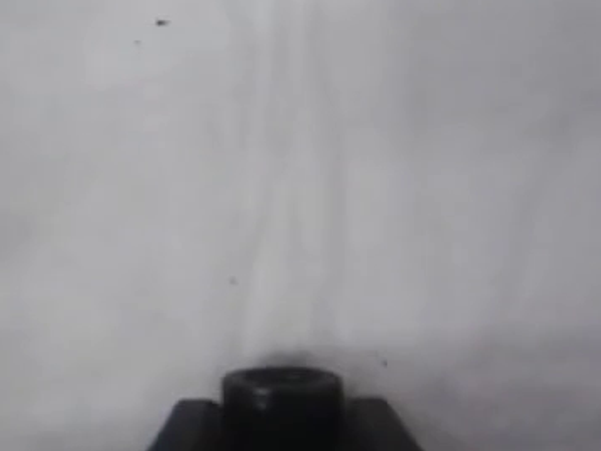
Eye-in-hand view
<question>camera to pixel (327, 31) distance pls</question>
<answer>Roughly 13.4cm.</answer>
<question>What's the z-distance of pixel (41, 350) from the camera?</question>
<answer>Roughly 13.7cm.</answer>
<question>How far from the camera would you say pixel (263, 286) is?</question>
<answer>Roughly 13.4cm.</answer>
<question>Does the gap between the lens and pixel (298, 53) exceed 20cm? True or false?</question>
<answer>False.</answer>
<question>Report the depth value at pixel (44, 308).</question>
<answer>Roughly 13.7cm.</answer>
